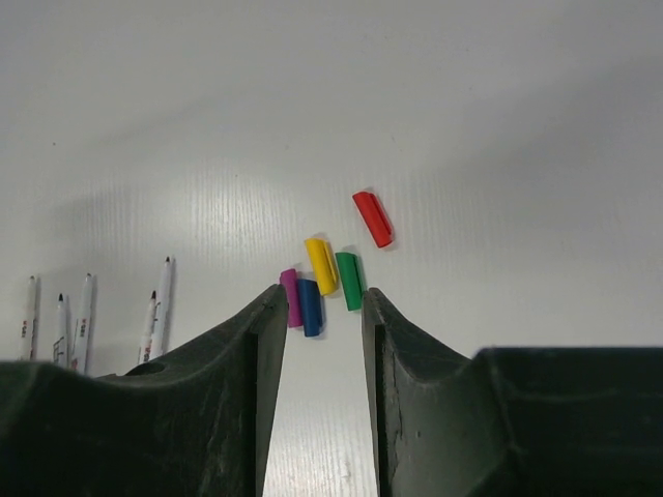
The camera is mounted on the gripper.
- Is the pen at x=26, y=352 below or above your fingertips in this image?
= below
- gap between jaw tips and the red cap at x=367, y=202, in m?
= 0.145
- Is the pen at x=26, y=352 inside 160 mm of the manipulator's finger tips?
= nope
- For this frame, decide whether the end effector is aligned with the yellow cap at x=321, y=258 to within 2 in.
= nope
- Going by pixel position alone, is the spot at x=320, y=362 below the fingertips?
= yep
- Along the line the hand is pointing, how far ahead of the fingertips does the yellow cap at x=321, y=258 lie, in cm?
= 9.5
